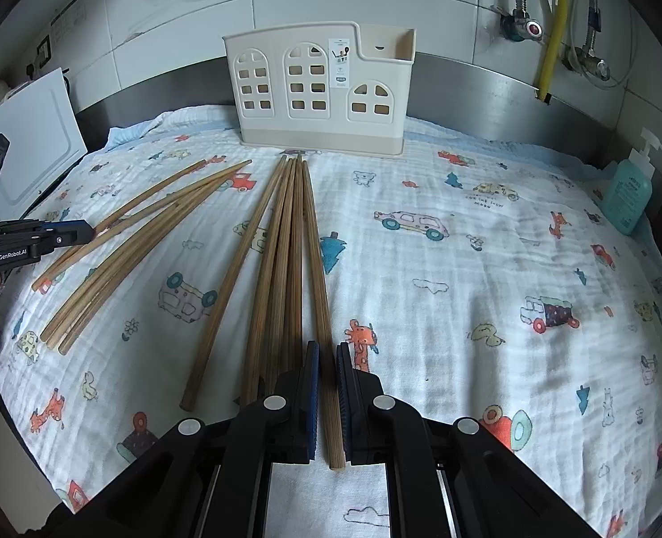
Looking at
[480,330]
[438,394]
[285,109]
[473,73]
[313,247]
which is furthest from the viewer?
[473,73]

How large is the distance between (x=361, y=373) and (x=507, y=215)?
0.669 feet

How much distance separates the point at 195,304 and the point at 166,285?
0.100ft

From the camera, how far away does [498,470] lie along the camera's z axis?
0.144ft

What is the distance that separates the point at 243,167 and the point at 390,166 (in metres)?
0.146

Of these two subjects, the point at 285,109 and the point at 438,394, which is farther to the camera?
the point at 285,109

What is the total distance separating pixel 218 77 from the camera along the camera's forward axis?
13.33 inches

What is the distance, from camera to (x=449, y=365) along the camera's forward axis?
123mm

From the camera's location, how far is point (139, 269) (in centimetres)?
16.8

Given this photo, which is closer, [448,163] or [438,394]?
[438,394]

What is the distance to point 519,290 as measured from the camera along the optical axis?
0.151 meters

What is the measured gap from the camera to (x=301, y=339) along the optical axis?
0.434 ft

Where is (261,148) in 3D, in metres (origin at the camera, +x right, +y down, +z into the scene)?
(-0.079, -0.138, 0.286)

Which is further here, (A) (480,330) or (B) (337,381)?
(A) (480,330)

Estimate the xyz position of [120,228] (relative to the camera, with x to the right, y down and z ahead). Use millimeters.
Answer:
(-193, -40, 197)

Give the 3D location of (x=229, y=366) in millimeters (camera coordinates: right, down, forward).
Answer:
(-50, 48, 122)

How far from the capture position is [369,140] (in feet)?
0.849

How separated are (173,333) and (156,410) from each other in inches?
1.83

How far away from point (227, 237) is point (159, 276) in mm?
56

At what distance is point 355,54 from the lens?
0.191 m

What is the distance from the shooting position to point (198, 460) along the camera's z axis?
0.164 ft

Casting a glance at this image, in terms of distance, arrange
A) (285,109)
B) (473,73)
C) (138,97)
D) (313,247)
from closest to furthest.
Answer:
(313,247) → (285,109) → (473,73) → (138,97)

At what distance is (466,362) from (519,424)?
46mm
